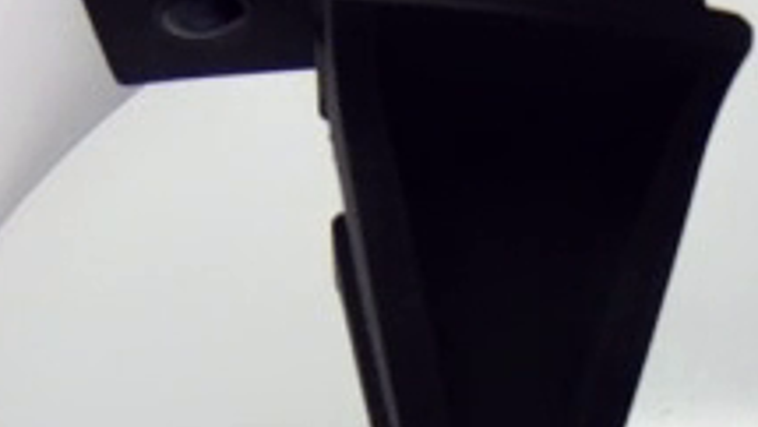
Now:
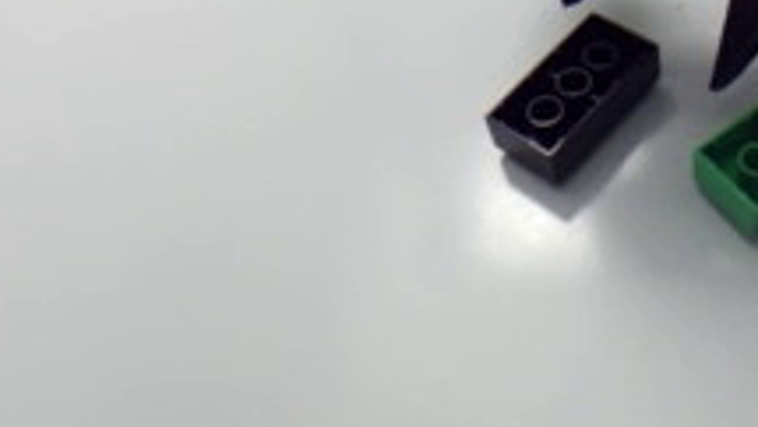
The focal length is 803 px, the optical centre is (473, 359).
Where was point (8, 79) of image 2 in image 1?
[71, 387]
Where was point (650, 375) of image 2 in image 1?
out of view
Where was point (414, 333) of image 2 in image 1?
out of view
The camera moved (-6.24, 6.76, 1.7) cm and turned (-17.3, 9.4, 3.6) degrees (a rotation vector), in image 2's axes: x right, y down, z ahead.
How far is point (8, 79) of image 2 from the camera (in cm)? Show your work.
Same point in image 1: (71, 387)
Lens distortion: too large to triangulate
Estimated depth ≈ 39.7 cm
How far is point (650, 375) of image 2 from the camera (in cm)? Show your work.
Same point in image 1: out of view, so can't triangulate
Estimated depth ≈ 25.2 cm
